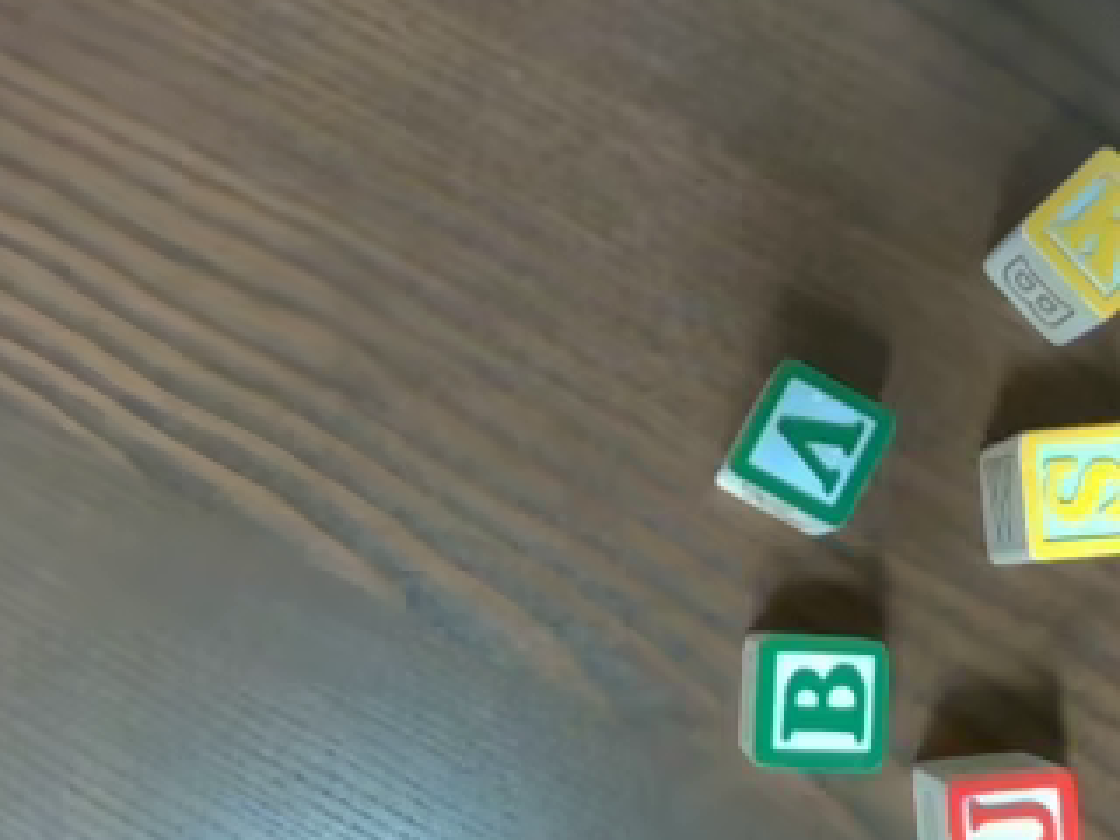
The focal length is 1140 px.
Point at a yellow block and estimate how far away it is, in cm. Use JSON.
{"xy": [1107, 232], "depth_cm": 26.3}
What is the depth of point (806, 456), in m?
0.261
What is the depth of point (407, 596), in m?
0.289
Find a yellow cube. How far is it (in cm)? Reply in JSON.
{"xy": [1062, 477], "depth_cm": 26.2}
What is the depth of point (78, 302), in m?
0.289
